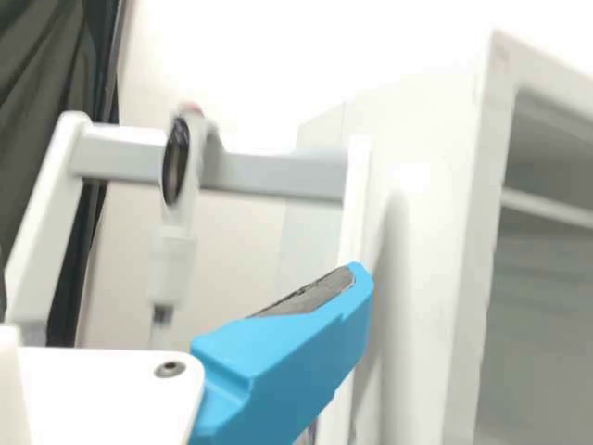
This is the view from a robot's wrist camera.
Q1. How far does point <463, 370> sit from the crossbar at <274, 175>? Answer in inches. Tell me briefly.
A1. Between the crossbar at <274, 175> and point <463, 370>, the distance is 8.5in.

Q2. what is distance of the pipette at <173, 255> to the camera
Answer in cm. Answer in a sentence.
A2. Relative to the camera, the pipette at <173, 255> sits at a depth of 31.6cm.

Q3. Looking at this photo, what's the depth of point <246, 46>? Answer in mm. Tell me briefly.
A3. The distance from the camera to point <246, 46> is 1185mm.

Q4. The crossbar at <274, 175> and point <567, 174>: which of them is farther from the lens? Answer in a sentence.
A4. Measured from the camera, the farther of the crossbar at <274, 175> and point <567, 174> is point <567, 174>.

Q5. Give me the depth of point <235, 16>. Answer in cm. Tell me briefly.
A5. The distance between the lens and point <235, 16> is 119.7cm.

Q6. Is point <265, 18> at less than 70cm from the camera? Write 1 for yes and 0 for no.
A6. 0

